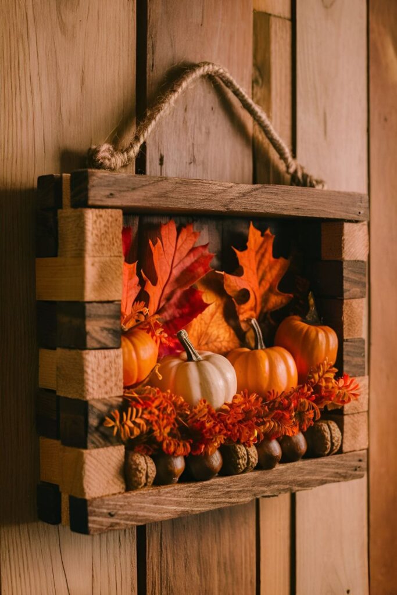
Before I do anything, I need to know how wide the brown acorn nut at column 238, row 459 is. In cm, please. 3.1 cm.
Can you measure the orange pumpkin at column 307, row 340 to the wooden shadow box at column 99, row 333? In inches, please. 9.2 in.
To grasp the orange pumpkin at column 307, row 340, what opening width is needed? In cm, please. 5.8 cm.
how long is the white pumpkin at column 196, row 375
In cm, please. 7.0 cm.
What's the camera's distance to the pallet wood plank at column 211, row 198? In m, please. 0.978 m.
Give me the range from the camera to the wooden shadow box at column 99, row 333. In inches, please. 36.3 in.
